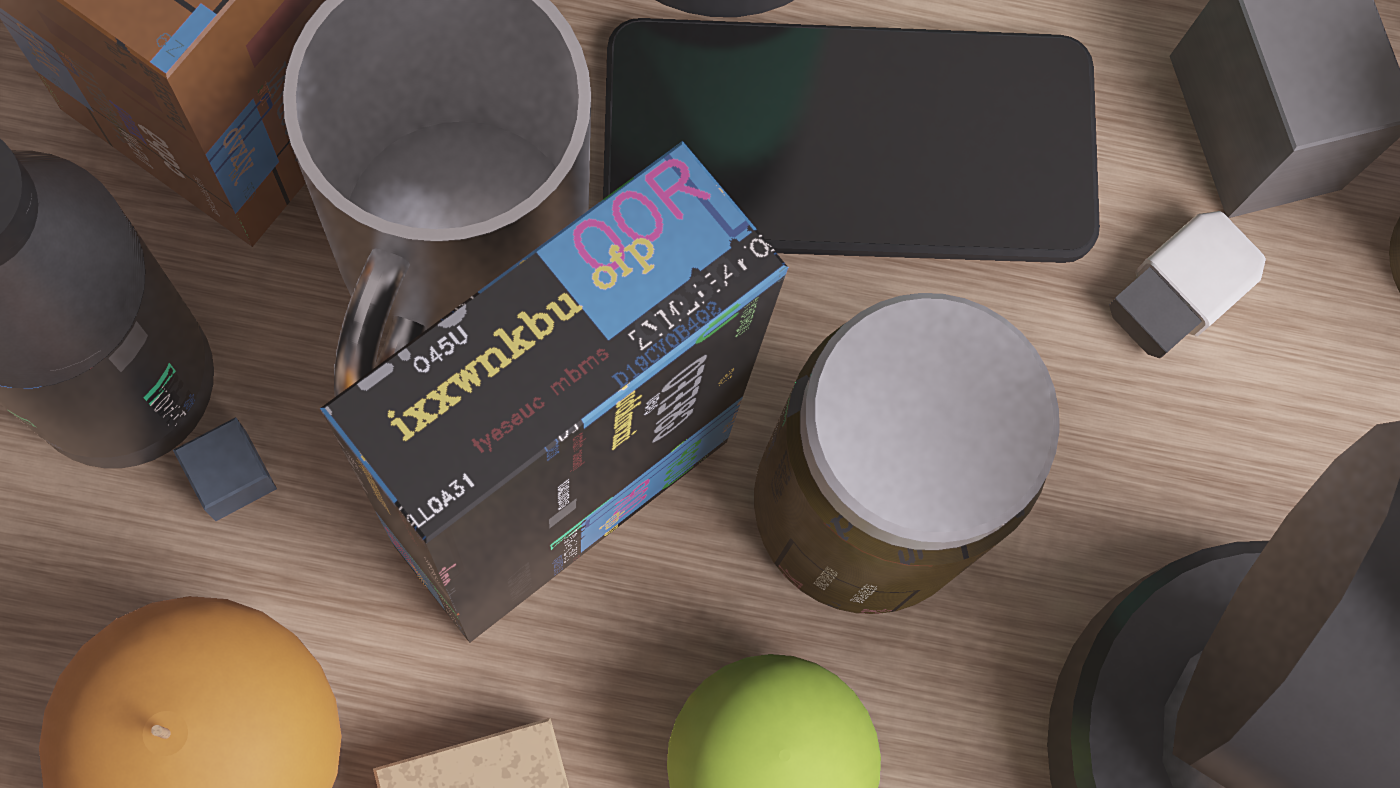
The actual distance between point [531, 766] and the plug at [1188, 283] is close to 23.5 centimetres.
A straight line from the block at [224, 469] to the box at [564, 390] would be 17.8 centimetres long.
Looking through the camera, the plug at [1188, 283] is about 57.3 centimetres away.
Measured in 3D, the distance from the jar at [905, 452] to point [713, 353] is 5.5 centimetres.
Point [531, 766] has a depth from the camera of 52.0 centimetres.
Looking at the jar at [905, 452] and the block at [224, 469], the camera sits closer to the jar.
For the box at [564, 390] versus point [1013, 60], closer to the camera is the box at [564, 390].
The distance between the lens and point [861, 323] is 46.1 centimetres.
